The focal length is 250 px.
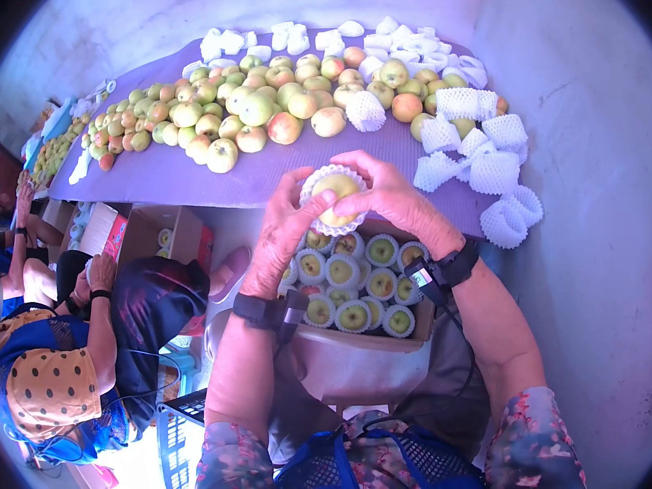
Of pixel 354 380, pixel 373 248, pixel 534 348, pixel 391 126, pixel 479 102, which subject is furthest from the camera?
pixel 354 380

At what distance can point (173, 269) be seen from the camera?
51.0cm

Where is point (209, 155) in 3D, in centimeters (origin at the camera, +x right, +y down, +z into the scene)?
(-22.2, -17.0, 42.0)

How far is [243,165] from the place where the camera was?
0.457 metres

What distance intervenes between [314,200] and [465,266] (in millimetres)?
180

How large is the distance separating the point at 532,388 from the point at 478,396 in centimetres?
13.1

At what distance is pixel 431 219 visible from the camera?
252 mm

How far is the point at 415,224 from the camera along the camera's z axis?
0.850 ft

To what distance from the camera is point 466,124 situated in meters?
0.393

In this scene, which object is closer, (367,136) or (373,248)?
(367,136)

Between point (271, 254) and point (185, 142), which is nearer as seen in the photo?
point (271, 254)

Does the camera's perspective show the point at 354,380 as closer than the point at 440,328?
No

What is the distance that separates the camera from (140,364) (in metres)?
0.400

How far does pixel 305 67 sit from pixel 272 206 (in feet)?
1.384

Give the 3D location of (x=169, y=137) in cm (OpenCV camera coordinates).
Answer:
(-38.0, -26.1, 47.8)

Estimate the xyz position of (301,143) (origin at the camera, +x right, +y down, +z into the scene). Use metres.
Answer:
(-0.049, -0.197, 0.460)

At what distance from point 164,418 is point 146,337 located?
0.247 metres

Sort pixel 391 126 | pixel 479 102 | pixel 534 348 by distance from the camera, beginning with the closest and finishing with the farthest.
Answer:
1. pixel 534 348
2. pixel 479 102
3. pixel 391 126

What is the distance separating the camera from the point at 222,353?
0.259m

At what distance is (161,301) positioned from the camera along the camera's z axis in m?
0.465

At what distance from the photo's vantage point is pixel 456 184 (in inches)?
15.66

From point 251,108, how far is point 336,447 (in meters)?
0.535

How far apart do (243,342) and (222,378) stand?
0.056 meters
